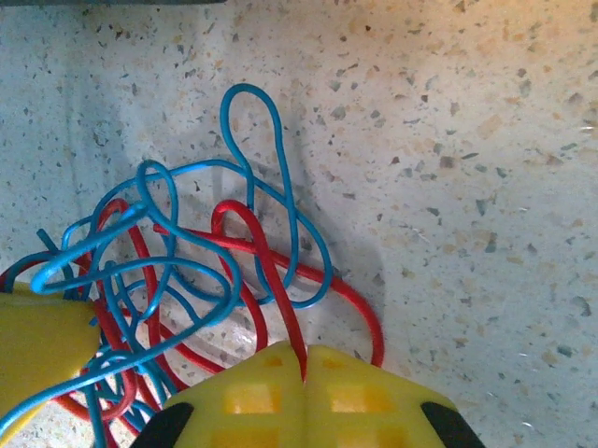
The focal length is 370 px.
So how far away from us is the spot at (457, 203) in this picture? Give it in centimetres. No need to be exact. Leave out the unit.
8

From where this photo was taken, how far away is the spot at (477, 419)? Give it in centimetres. No need to be exact. Leave out the unit.
9

Guess how far the spot at (232, 359) is from the lens. Give it in centimetres. No need to be exact. Leave out the unit.
11

The spot at (198, 401) and the spot at (433, 281): which one is nearer to the camera?
spot at (198, 401)

What's the camera's distance to the spot at (320, 220)? Give it in centimetres. No need to be exact. Leave out the unit.
10

How far is the spot at (190, 203) from where the picture was taken? Give it in centimetres. No need to be exact. Leave out the unit.
11

